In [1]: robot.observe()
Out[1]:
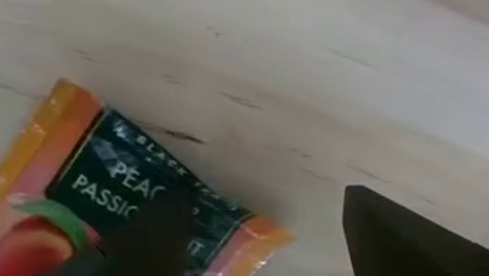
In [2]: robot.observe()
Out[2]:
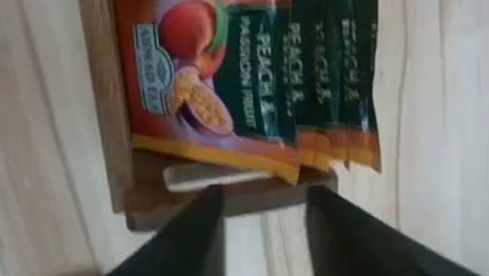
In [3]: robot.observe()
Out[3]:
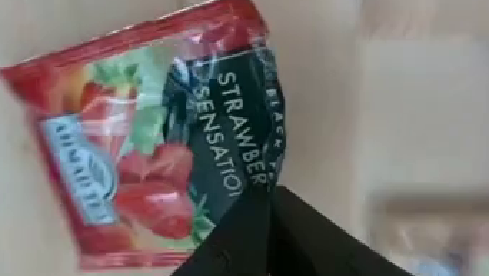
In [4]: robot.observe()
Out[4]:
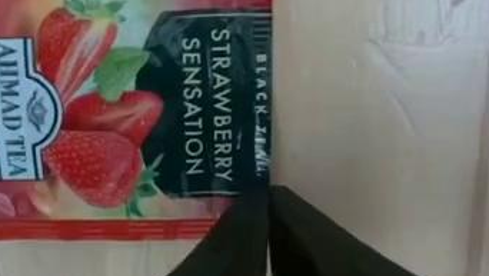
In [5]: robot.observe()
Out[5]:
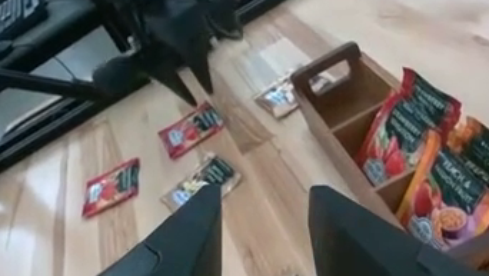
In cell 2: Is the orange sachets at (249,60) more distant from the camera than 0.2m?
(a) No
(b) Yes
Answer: a
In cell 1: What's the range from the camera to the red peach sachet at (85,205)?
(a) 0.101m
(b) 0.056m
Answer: a
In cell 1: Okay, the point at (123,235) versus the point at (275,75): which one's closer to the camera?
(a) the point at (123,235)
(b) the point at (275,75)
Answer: a
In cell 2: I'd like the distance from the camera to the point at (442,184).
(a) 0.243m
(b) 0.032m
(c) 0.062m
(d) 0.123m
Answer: a
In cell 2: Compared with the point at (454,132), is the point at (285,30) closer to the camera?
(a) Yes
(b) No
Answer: a
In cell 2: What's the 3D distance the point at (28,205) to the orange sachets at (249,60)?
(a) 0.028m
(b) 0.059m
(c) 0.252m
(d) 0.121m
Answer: d
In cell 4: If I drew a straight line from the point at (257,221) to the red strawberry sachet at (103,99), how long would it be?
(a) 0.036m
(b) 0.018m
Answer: a
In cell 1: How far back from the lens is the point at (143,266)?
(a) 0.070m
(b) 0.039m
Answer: a
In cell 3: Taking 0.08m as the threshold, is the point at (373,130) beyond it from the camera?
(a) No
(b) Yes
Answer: b
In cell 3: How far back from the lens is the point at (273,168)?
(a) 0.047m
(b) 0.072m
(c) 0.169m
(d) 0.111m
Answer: d
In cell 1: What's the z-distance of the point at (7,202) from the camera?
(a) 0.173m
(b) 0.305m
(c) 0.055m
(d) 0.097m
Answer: d
